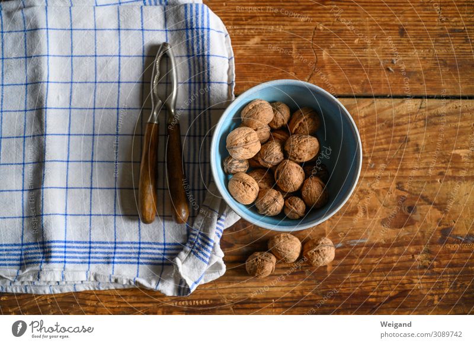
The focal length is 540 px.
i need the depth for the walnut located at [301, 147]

roughly 590mm

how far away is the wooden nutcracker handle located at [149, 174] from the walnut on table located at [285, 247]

roughly 177mm

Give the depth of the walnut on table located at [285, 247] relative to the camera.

roughly 625mm

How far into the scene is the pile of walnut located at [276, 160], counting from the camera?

roughly 600mm

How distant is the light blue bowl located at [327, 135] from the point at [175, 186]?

roughly 181mm

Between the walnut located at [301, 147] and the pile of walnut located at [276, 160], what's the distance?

roughly 32mm

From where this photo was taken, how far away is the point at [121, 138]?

roughly 633mm

